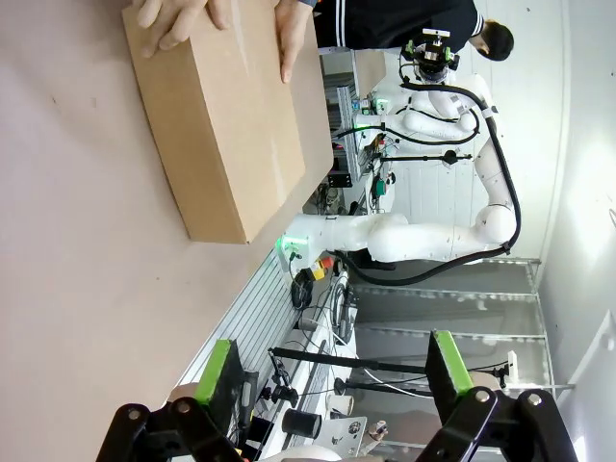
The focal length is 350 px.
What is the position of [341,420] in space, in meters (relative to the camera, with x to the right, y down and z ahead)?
(0.122, 0.674, 1.157)

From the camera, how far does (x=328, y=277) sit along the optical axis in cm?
137.9

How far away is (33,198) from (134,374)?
263mm

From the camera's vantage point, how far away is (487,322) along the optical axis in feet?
10.957

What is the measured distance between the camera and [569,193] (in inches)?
107.07

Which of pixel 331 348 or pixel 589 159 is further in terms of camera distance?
pixel 589 159

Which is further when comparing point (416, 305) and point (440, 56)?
point (416, 305)

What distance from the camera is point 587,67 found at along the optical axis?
6.631 ft

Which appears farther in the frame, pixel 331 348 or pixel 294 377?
pixel 331 348

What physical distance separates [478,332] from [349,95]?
2.791m

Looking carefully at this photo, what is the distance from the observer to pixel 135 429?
81 millimetres

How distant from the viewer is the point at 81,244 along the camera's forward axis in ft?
1.083

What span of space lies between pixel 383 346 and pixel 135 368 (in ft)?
10.947

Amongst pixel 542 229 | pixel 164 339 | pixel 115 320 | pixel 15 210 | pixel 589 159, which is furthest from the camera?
pixel 542 229

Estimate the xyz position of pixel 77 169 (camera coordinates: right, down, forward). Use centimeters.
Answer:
(-25.1, -7.2, 31.8)

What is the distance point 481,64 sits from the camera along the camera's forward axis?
8.418 ft

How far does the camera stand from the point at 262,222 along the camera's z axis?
516mm

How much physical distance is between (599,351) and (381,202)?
7.532 ft

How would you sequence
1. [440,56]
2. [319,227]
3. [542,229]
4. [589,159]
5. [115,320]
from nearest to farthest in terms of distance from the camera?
[115,320]
[440,56]
[319,227]
[589,159]
[542,229]

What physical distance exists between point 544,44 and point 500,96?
691 mm

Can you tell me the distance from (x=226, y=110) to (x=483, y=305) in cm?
381.0

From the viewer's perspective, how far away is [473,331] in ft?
10.874

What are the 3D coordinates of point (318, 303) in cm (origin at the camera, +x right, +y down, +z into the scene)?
(3.8, 25.4, 130.0)
